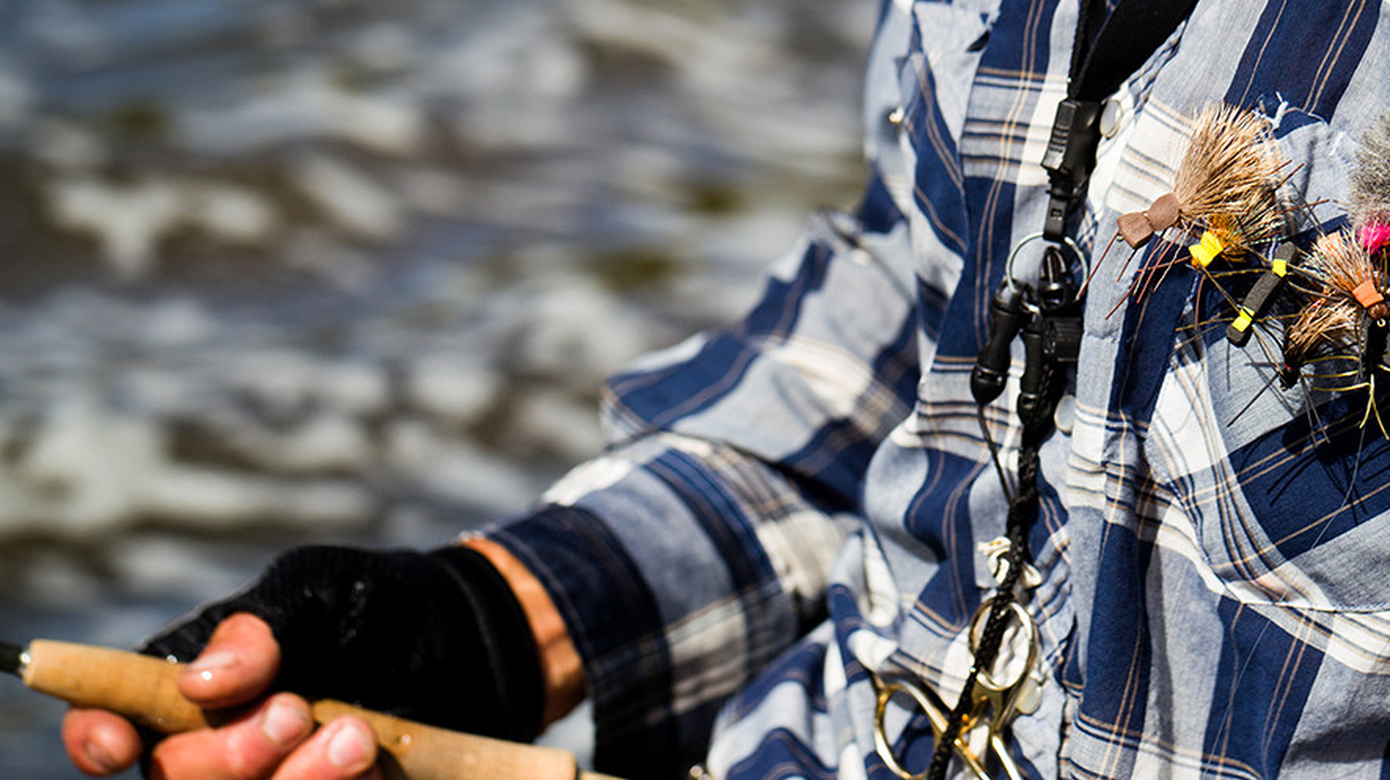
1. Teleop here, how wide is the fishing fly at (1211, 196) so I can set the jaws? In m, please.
0.033m
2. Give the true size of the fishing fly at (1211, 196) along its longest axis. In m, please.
0.065m
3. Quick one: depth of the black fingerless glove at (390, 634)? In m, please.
0.683m
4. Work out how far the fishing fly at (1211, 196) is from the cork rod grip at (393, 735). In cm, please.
33.8cm
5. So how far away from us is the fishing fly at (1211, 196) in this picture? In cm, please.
53.2cm
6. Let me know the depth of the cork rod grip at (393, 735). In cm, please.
66.8cm
